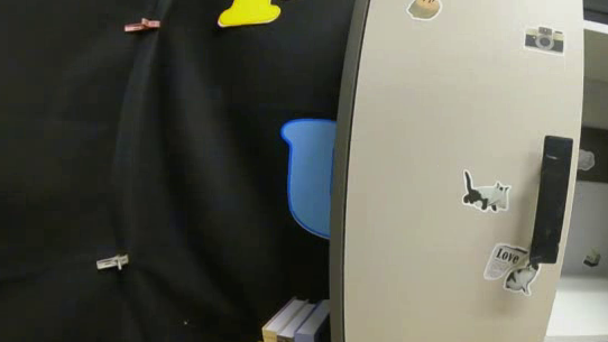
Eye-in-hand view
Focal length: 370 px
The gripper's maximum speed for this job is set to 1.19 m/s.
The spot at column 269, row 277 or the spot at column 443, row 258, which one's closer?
spot at column 443, row 258

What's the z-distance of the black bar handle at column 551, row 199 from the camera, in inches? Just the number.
11.4

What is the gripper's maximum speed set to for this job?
1.19 m/s

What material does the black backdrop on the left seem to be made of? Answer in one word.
fabric

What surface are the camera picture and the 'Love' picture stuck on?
a beige cabinet door

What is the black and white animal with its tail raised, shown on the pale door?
a cat sticker

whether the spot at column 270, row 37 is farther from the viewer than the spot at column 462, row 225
Yes

